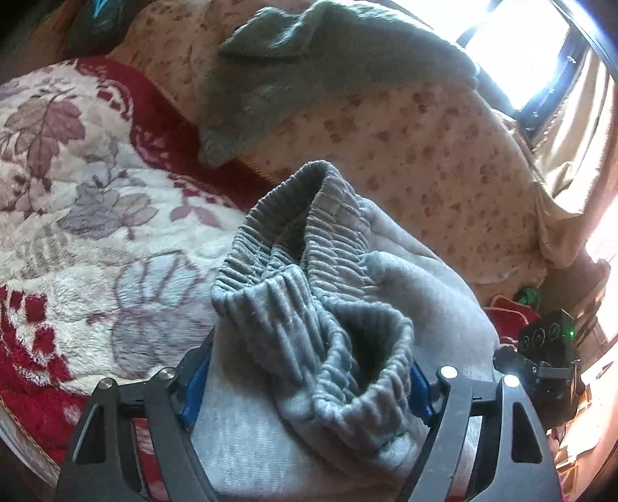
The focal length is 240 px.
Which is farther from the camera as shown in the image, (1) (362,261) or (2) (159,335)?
(2) (159,335)

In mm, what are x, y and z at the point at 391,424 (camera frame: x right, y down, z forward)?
(30, 59, 67)

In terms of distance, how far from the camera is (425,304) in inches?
4.66

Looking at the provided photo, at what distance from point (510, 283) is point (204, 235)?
861 mm

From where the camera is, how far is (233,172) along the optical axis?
38.4 cm

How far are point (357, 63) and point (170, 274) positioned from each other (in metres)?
0.49

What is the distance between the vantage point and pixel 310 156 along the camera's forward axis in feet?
1.36

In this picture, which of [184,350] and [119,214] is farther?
[119,214]

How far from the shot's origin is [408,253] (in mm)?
147

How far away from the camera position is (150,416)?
0.05 m

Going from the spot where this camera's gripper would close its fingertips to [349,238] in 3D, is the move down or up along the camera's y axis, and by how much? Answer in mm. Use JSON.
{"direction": "up", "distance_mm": 45}

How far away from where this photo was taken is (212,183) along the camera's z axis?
1.198ft

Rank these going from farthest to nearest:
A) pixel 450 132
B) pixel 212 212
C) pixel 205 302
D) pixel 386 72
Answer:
pixel 450 132 > pixel 386 72 > pixel 212 212 > pixel 205 302

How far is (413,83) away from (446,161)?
7.82 inches

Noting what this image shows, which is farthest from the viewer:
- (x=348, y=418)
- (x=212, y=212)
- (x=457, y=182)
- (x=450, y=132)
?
(x=457, y=182)

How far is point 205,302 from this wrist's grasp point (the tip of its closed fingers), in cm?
10.5

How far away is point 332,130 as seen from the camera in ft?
1.35

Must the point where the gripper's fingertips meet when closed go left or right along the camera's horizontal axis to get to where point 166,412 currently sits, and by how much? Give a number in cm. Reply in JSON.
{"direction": "left", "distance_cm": 4.3}

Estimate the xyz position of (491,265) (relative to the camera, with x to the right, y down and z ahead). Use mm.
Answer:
(550, 16, 553)

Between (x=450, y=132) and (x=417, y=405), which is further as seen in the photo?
(x=450, y=132)

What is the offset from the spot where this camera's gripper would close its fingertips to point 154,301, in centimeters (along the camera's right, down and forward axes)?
(-12.7, 0.0, 3.5)

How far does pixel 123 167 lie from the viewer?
261 millimetres

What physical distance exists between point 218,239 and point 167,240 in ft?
0.21

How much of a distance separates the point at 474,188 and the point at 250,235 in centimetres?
61.3

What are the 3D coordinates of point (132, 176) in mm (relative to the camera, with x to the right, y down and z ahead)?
(-263, -124, 268)

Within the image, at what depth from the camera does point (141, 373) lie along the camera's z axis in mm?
119

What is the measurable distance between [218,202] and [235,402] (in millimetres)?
315
